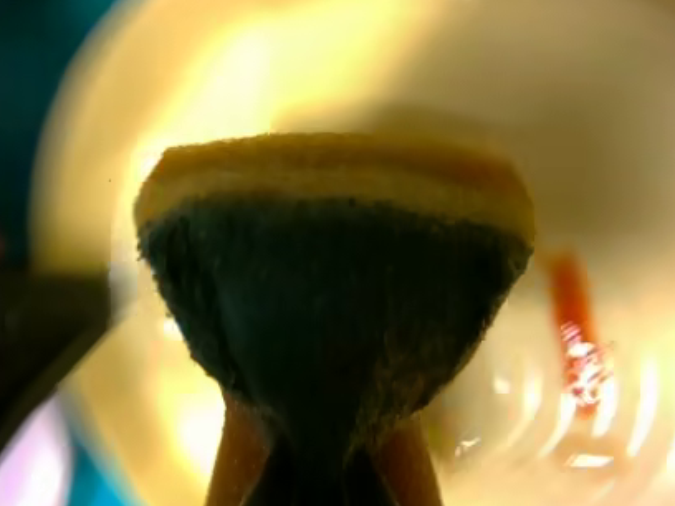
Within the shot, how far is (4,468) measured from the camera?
18.4 cm

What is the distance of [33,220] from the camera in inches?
6.18

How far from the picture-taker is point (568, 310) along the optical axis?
0.12 m

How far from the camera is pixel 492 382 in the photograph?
13.3 cm

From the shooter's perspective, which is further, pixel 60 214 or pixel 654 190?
pixel 60 214

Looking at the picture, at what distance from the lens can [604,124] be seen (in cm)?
11.0

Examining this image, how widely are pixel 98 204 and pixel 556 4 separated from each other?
0.391ft

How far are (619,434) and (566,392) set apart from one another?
0.053 feet

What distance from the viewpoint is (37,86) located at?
0.469ft

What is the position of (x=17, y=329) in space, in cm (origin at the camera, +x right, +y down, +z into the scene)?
(-7.4, 1.8, 12.1)

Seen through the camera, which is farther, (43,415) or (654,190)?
(43,415)

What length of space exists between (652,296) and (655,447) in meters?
0.04

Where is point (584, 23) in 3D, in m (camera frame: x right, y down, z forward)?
(0.048, -0.044, 0.105)

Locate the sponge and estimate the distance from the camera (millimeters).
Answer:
[331,285], 90 millimeters

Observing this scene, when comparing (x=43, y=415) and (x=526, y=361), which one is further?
(x=43, y=415)

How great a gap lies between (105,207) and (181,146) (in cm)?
3.0

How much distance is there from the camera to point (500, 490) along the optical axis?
14.1cm

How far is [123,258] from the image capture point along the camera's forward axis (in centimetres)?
14.9
